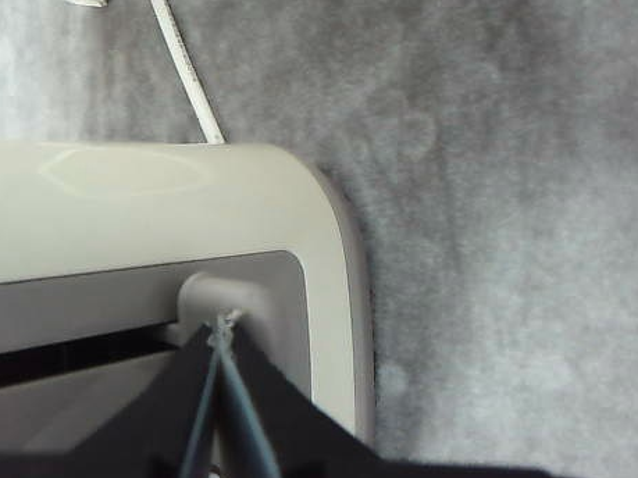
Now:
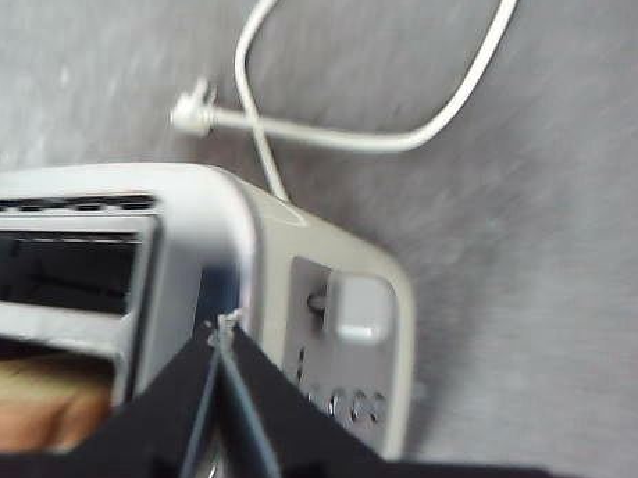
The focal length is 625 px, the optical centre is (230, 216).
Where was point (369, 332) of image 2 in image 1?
hidden
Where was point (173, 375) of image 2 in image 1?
on the gripper
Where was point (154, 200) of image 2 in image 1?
out of view
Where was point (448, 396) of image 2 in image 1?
[434, 391]
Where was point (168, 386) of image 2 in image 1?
on the gripper
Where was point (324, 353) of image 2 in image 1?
hidden
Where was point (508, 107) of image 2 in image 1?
out of view
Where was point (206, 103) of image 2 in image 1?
out of view
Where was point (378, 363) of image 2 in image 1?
hidden
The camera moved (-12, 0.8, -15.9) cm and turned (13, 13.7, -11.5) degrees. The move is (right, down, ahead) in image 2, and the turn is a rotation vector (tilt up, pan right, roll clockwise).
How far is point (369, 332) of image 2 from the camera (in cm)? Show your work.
Match in image 1: hidden, so can't triangulate
Depth by eye ≈ 24.3 cm
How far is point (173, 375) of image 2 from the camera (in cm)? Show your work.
Match in image 1: it moves with the camera, so can't triangulate
Depth by eye ≈ 10.3 cm
